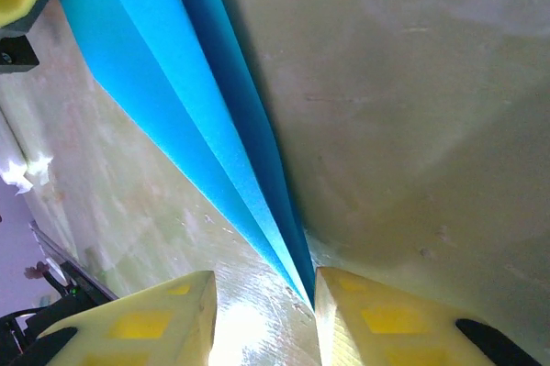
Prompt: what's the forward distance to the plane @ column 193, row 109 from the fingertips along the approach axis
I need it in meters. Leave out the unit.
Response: 0.03

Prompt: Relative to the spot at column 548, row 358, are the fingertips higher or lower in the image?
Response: higher

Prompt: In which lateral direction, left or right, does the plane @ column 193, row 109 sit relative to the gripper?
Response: left

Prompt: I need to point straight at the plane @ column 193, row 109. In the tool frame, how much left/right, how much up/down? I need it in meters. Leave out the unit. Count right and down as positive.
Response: -0.02, -0.04

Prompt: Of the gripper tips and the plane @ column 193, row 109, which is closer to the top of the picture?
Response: the plane @ column 193, row 109

